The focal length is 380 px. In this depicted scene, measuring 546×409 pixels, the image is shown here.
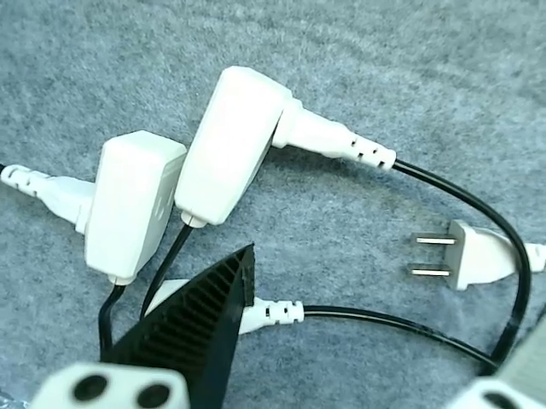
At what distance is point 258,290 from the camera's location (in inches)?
6.39

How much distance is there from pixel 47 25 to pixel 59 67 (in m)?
0.015

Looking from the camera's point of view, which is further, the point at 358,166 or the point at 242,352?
the point at 242,352

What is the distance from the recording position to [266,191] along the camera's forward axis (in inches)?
5.88

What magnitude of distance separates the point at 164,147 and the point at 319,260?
0.241 feet

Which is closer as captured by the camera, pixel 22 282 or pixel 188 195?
pixel 188 195

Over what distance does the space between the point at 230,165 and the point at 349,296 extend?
0.255 ft

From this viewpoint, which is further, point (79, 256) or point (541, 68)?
point (79, 256)

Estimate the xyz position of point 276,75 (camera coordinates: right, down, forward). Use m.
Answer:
(0.001, -0.046, 0.136)

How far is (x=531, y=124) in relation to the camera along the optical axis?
131mm

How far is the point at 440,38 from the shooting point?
0.416 ft

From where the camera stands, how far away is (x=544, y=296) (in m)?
0.148

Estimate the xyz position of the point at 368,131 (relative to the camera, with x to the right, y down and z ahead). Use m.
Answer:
(0.034, -0.027, 0.138)

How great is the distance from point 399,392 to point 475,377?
0.032 meters

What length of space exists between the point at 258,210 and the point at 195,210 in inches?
1.33

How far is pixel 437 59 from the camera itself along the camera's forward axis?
0.129m

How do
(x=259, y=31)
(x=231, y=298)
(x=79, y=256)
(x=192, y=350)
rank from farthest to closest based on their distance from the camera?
(x=79, y=256), (x=259, y=31), (x=231, y=298), (x=192, y=350)

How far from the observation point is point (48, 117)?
0.149 meters

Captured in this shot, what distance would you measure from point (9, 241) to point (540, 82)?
21.6cm

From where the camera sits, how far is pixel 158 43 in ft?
0.447

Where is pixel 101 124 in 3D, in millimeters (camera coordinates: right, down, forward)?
(-65, -31, 148)

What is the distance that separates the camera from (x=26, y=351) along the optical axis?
0.188 m

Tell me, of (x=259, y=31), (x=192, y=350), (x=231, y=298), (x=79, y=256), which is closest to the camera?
(x=192, y=350)
